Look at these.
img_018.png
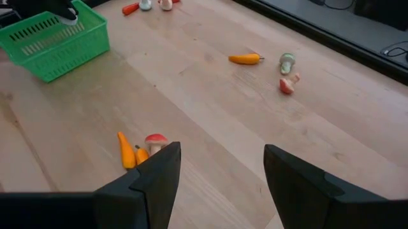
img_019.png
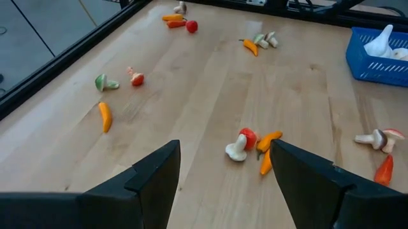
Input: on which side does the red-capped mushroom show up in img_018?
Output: Right.
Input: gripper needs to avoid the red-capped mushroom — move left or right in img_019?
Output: Left.
